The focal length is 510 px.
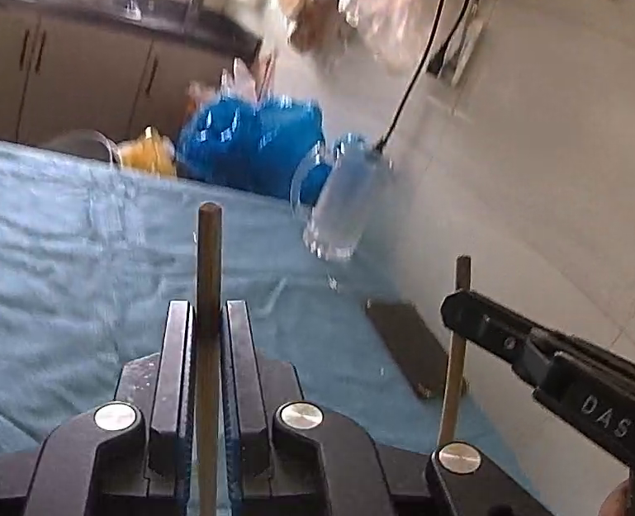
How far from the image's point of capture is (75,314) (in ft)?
1.342

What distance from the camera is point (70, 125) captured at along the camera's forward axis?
1434mm

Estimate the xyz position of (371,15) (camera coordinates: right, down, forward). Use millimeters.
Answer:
(112, -424, 830)

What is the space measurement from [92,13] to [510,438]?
1.485 meters

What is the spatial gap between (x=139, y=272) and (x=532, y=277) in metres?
0.499

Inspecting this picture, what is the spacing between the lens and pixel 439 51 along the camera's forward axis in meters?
0.809

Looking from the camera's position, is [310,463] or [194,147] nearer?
[310,463]

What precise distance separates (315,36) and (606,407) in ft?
3.939

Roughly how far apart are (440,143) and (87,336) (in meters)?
0.643

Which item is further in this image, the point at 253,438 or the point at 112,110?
the point at 112,110

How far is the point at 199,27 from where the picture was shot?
159.2 cm

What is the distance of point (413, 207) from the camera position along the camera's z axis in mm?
871

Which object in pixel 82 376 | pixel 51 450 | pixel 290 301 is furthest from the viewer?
pixel 290 301

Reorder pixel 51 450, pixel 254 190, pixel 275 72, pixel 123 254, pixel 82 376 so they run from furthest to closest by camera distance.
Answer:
pixel 275 72
pixel 254 190
pixel 123 254
pixel 82 376
pixel 51 450

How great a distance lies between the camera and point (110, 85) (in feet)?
4.633

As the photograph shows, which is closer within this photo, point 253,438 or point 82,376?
point 253,438

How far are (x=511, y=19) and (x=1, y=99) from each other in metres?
1.425

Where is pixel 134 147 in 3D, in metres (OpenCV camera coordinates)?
(-0.373, -0.225, 0.972)

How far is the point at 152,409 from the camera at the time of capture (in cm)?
8.2

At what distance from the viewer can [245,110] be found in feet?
3.160

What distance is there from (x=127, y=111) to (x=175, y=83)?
180mm

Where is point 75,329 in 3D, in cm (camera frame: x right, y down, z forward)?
(-20.1, 6.6, 39.4)

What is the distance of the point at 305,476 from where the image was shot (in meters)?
0.077
